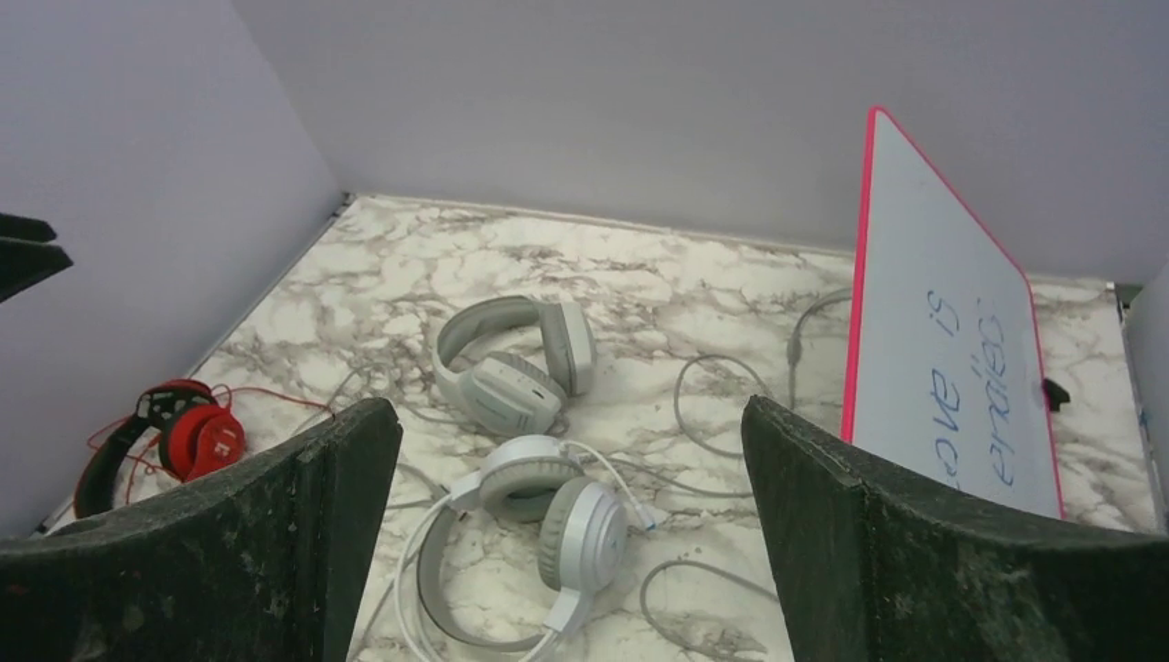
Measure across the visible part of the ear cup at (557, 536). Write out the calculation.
Physical size ≈ 8.9 cm
Edge pixels: (544, 581), (574, 479)
Size in the image = sqrt((574 - 544)^2 + (581 - 479)^2) = 106 px
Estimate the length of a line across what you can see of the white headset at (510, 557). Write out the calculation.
Physical size ≈ 18.2 cm
Edge pixels: (444, 497), (582, 623)
Size in the image = sqrt((582 - 444)^2 + (623 - 497)^2) = 187 px
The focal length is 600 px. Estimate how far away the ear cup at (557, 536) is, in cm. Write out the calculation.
Distance from the camera = focal length * physical size / size in the image = 600 * 8.9 / 106 = 50.4 cm
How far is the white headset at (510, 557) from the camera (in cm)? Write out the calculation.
Distance from the camera = focal length * physical size / size in the image = 600 * 18.2 / 187 = 58.4 cm
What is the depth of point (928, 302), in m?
0.478
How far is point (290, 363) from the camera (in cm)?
82.4
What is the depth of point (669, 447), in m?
0.645
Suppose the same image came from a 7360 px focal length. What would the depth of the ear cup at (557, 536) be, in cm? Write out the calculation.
Distance from the camera = focal length * physical size / size in the image = 7360 * 8.9 / 106 = 618.0 cm
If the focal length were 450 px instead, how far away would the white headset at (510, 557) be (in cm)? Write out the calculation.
Distance from the camera = focal length * physical size / size in the image = 450 * 18.2 / 187 = 43.8 cm
